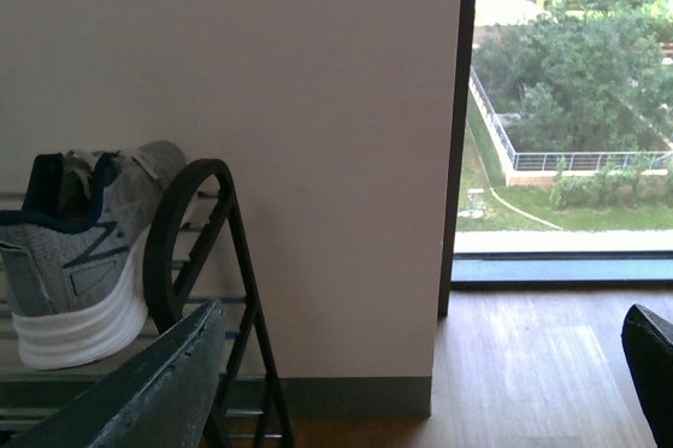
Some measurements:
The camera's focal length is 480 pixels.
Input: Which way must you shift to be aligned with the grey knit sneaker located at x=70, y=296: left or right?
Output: left
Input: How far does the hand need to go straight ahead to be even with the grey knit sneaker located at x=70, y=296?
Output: about 181 mm
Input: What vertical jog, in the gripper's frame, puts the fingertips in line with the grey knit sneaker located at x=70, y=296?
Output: down: 150 mm
